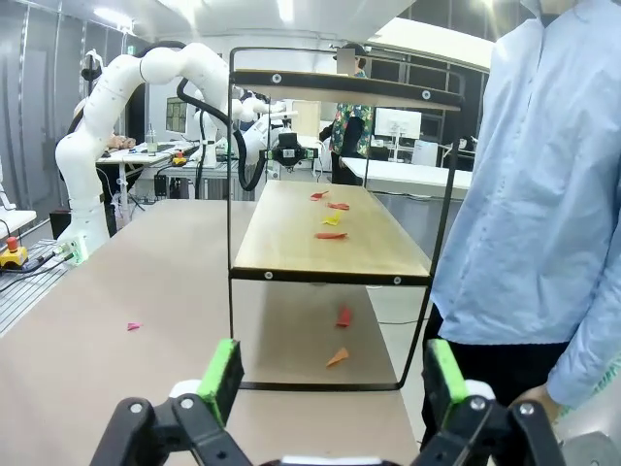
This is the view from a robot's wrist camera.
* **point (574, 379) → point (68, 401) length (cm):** 63
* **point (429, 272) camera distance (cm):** 35
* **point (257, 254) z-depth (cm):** 36
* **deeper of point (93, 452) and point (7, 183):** point (7, 183)
